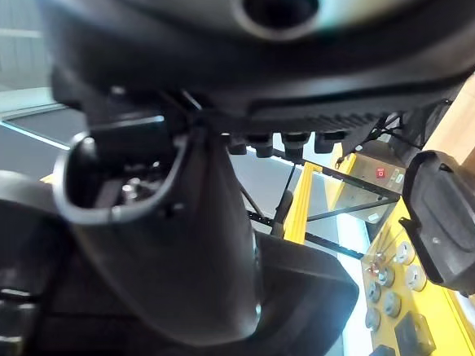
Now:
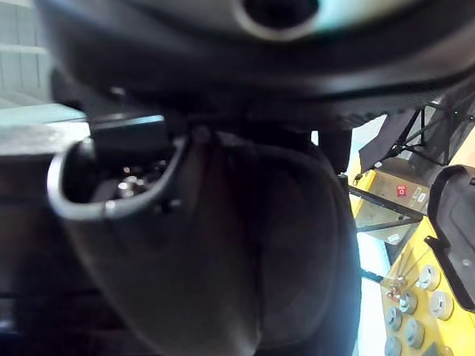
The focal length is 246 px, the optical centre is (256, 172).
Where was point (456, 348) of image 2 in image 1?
[429, 315]
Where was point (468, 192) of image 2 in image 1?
[438, 176]
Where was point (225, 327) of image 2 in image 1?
[227, 312]
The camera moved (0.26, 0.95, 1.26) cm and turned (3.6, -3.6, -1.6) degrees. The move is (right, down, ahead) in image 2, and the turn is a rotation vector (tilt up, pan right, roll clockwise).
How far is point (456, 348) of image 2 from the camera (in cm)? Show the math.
Same point in image 1: (429, 315)
Lens distortion: too large to triangulate
Depth: about 64.8 cm
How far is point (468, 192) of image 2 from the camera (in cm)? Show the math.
Same point in image 1: (438, 176)
Lens distortion: small
Corrected for the turn = (438, 176) rotated by (-3.6, 3.6, 1.6) degrees = (463, 198)
Parallax in y = 198 - 192 = 6 px, too small to triangulate
Depth: about 36.6 cm
